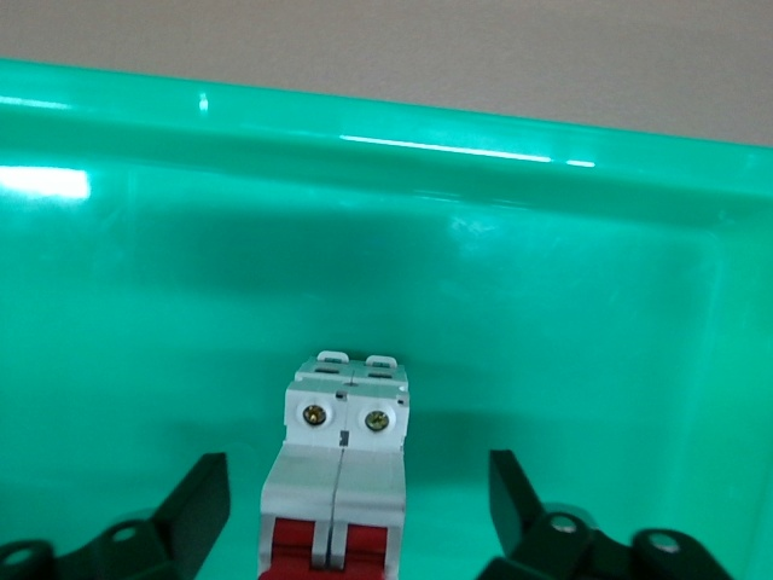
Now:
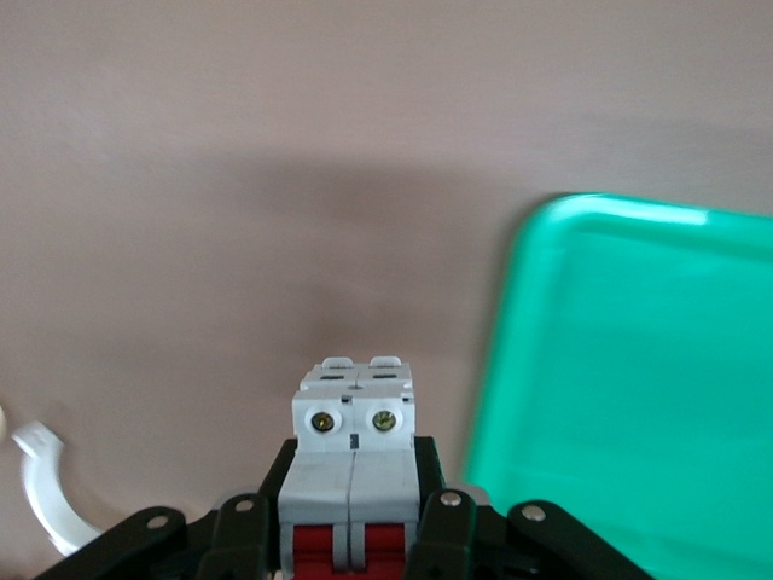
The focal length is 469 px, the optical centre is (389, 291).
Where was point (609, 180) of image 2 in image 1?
out of view
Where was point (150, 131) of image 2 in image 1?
out of view
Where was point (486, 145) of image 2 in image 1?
out of view
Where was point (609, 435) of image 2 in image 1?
[91, 486]
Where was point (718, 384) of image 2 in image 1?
[229, 387]
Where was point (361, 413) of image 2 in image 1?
moved
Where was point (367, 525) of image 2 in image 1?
moved
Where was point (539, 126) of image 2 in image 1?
out of view
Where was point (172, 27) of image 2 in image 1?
out of view
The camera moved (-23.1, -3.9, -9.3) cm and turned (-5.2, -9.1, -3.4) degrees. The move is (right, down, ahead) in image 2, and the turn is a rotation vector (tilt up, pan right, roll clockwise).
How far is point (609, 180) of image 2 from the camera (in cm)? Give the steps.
In image 1: out of view, so can't triangulate
Depth by eye ≈ 26.3 cm
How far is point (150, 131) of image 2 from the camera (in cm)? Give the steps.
In image 1: out of view, so can't triangulate
Depth by eye ≈ 30.3 cm
